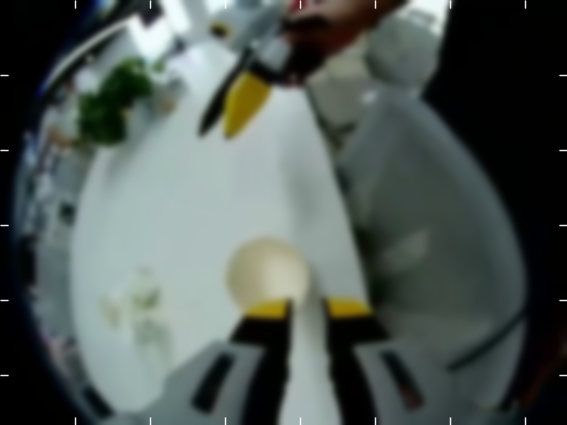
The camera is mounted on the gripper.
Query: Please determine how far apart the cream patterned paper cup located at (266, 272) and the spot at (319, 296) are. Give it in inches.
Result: About 4.1 inches.
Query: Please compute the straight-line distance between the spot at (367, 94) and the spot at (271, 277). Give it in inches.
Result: About 40.3 inches.
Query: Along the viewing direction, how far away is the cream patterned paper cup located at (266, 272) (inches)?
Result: About 6.1 inches.
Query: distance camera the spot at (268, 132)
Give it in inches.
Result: About 13.0 inches.
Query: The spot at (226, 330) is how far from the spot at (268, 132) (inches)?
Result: About 13.6 inches.
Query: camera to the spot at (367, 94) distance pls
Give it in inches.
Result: About 31.6 inches.
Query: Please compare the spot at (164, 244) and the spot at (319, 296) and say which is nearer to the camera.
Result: The spot at (319, 296).
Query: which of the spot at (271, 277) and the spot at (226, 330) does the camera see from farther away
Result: The spot at (226, 330).
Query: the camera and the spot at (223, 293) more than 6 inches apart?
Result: Yes.
